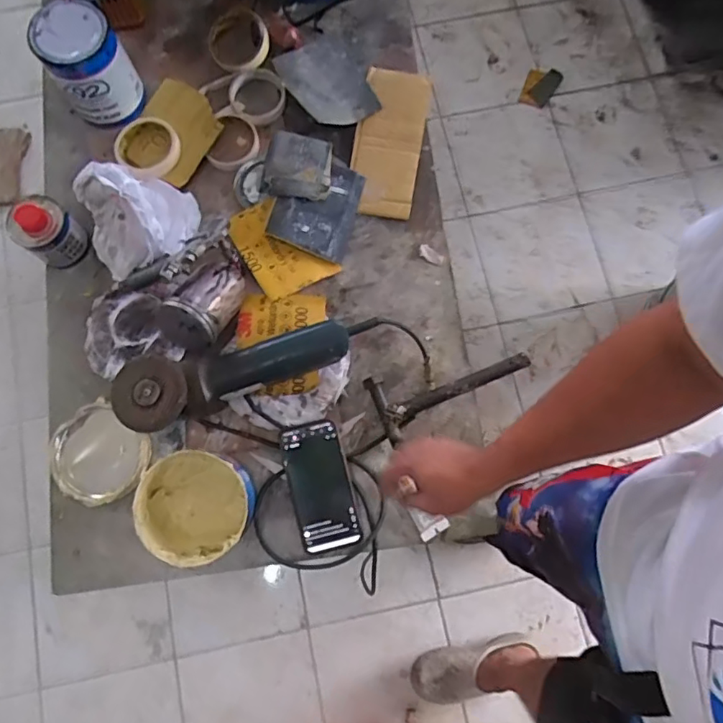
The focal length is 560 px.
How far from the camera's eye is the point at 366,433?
0.739 meters

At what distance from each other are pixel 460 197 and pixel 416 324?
81.8 cm

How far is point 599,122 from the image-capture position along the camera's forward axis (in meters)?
1.514

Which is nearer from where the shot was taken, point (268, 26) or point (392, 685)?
point (268, 26)

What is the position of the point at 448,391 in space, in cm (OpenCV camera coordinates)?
(11.3, 3.9, 71.9)

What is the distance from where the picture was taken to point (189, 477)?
0.700m

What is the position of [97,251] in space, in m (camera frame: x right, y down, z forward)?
(-0.371, -0.154, 0.775)

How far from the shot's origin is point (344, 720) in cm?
119.0

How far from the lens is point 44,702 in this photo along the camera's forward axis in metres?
1.187

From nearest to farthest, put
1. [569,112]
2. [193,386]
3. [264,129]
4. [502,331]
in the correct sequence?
1. [193,386]
2. [264,129]
3. [502,331]
4. [569,112]

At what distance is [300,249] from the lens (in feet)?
2.516

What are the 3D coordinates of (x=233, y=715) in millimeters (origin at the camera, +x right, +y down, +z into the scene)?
(-277, 767, 1205)

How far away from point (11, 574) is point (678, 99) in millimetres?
2055

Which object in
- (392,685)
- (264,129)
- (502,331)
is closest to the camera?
(264,129)

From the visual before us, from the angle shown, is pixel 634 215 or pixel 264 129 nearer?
pixel 264 129

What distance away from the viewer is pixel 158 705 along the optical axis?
1202 mm

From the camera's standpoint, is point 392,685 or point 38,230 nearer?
point 38,230

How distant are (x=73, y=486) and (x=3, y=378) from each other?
0.790 meters

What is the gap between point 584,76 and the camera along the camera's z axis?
1549mm

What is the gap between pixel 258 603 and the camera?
125.2 centimetres

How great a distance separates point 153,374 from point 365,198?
38.8 cm

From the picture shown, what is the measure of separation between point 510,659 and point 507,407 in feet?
1.788

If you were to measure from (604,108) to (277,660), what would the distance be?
5.306 feet
